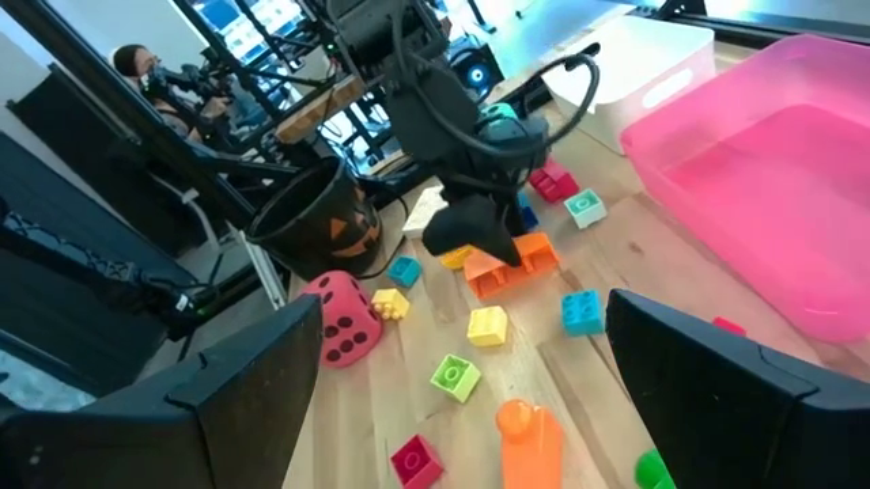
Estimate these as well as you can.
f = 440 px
| the red block @ (351, 321) left-right offset from the jaws | Left 4.0 inches |
| horizontal and vertical TCP correction for the yellow block @ (487, 325) | Right 1.6 inches, then down 6.6 inches |
| the orange block @ (491, 277) lateral position vs fingertips | Right 2.0 inches |
